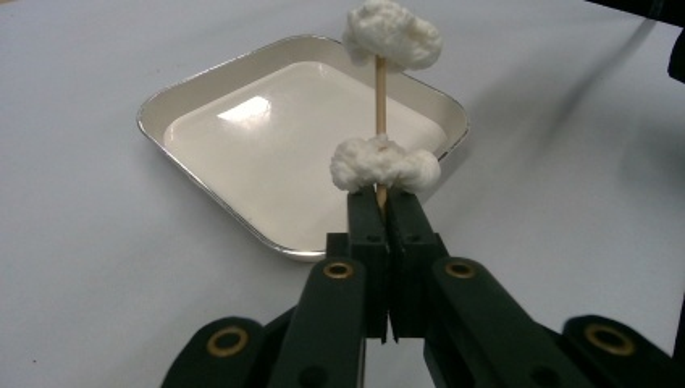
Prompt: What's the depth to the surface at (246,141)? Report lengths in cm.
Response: 20.8

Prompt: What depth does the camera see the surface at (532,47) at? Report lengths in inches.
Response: 12.6

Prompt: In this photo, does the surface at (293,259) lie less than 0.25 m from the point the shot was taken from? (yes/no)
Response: Yes.

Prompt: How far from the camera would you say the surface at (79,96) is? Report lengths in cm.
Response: 22.7

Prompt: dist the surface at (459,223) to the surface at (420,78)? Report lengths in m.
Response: 0.138

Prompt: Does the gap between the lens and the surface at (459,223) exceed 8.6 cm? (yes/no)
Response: Yes.

